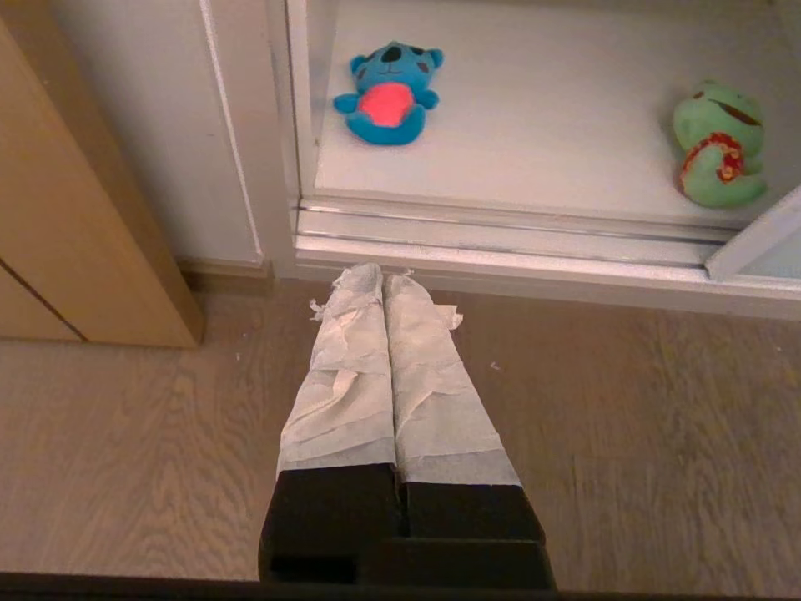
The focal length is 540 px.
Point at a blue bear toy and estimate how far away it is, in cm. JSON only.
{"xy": [394, 98], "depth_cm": 74.0}
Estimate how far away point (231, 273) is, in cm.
74.3
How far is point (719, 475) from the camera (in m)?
0.68
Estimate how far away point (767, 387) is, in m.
0.72
